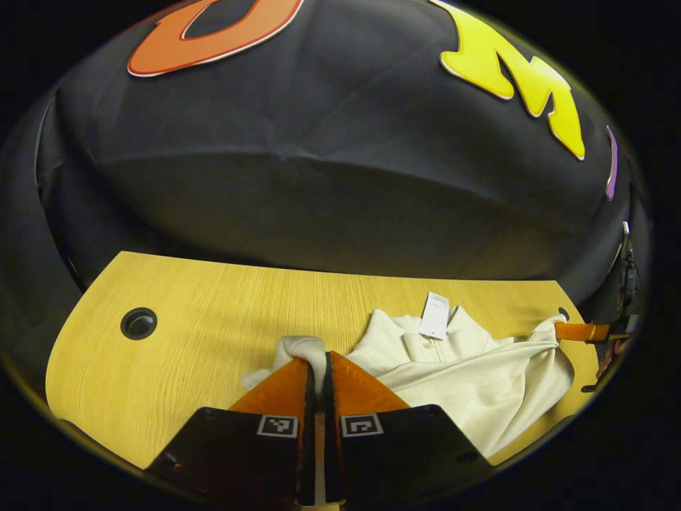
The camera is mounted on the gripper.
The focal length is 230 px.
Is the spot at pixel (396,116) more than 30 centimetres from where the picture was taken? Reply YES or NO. NO
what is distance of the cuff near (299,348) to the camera around 13.1 centimetres
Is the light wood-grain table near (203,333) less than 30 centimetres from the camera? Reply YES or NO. YES
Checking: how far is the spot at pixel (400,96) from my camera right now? around 19.2 centimetres
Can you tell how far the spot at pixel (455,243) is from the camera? around 32.2 centimetres
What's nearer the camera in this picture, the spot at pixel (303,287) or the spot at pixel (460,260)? the spot at pixel (303,287)
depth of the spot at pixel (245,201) around 25.9 centimetres
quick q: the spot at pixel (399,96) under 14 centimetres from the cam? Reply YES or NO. NO
